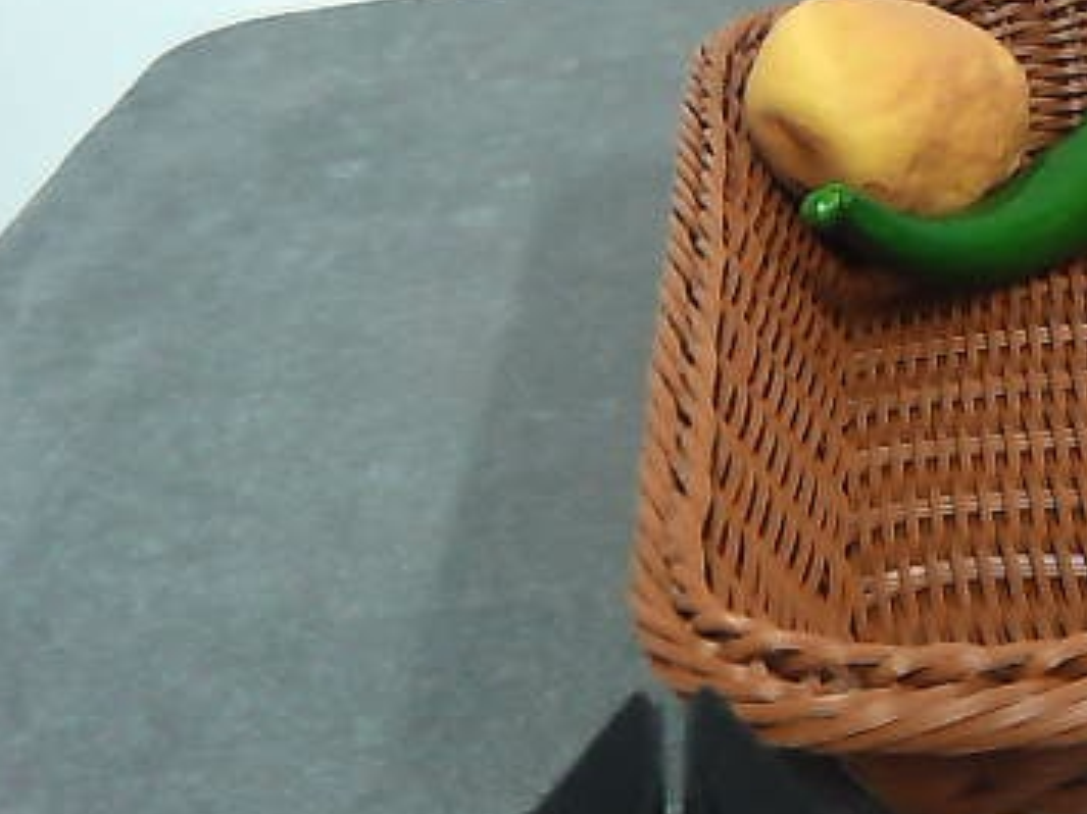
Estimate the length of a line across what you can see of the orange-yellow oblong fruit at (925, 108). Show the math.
True size ≈ 7.8 cm
Endpoints: (750, 71), (1029, 130)
Size in pixels = √((1029 - 750)² + (130 - 71)²) = 285 px
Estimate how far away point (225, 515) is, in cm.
36.2
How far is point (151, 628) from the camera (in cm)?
32.8
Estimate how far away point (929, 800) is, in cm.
23.3
